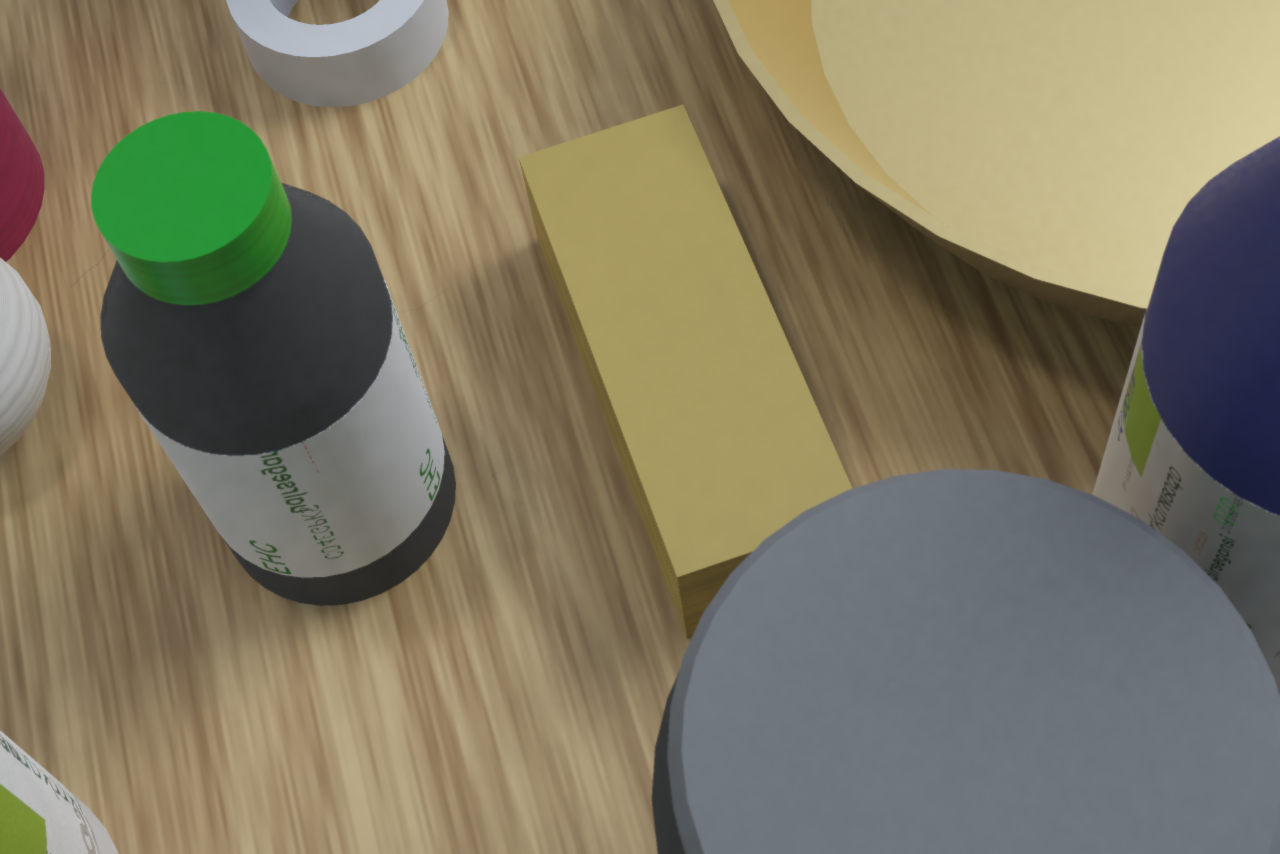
So how much further back is the spot at (203, 802) than the bottle at (269, 362), then in centimeters? Return JSON.
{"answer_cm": 5.7}

So how much further back is the spot at (262, 65) than the spot at (749, 287), then in centimeters? Return JSON.
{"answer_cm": 6.9}

So how much further back is the spot at (267, 41) than the block at (680, 348), then in centimeters? Return JSON.
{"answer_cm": 6.4}

Is the spot at (1061, 305) more distant from the camera than 80 cm? Return JSON.
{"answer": false}

Need depth of the spot at (776, 89) from the camera. Report lengths in centimeters. Return JSON.
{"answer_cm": 39.3}

From the camera, how far is the spot at (862, 358) in centimeters? Return JSON.
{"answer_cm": 41.3}

how far away is the block at (680, 348) from the spot at (776, 89)
Report lengths in centimeters. Return JSON.
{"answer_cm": 6.0}

